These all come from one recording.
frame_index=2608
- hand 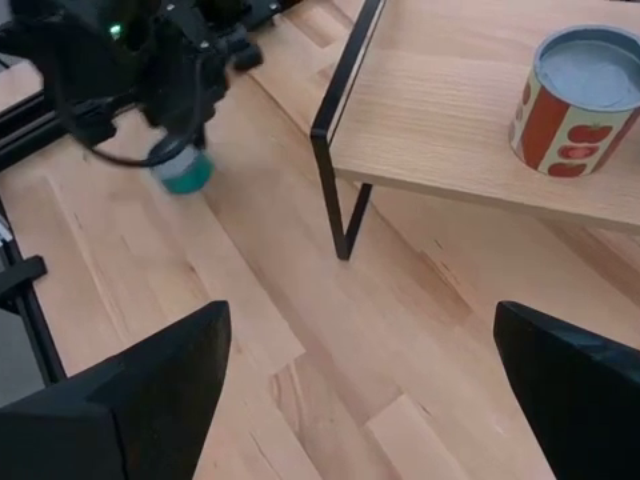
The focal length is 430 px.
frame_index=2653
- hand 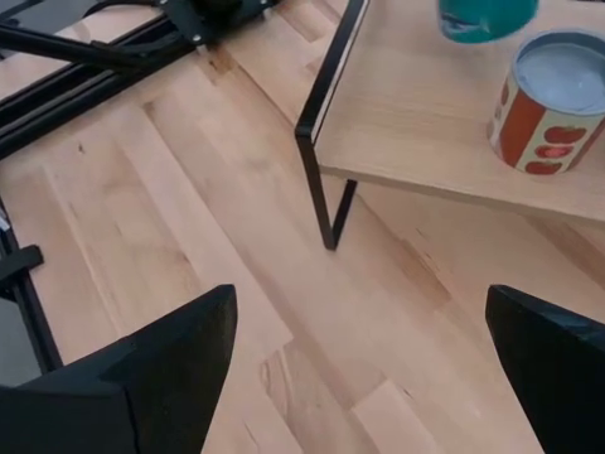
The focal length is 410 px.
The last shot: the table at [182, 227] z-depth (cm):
45.2
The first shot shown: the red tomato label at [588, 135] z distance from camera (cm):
22.7
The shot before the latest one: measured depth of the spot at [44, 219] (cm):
49.6
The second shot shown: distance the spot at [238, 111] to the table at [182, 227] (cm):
16.4
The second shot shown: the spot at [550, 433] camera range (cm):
7.9
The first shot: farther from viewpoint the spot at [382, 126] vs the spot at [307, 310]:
spot at [307, 310]
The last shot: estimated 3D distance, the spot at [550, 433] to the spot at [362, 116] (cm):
24.6
